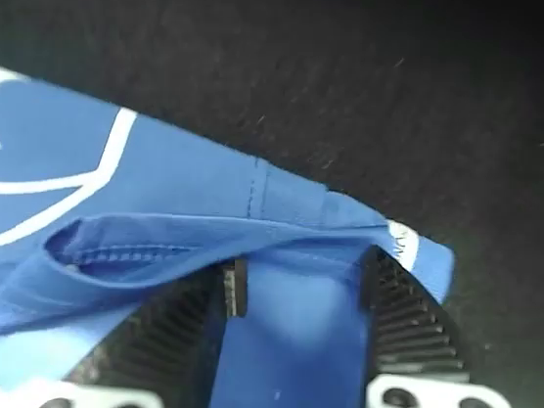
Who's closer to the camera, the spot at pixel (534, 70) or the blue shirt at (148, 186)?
The blue shirt at (148, 186)

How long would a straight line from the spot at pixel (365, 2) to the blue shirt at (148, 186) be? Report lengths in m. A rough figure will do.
0.11 m

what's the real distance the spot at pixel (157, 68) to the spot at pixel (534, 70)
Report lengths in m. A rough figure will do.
0.15 m

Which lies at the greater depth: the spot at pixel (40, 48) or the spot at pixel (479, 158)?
The spot at pixel (479, 158)

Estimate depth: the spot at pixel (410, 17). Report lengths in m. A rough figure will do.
0.17 m

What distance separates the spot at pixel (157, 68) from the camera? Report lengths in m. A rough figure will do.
0.16 m

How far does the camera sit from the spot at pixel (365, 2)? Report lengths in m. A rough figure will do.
0.17 m

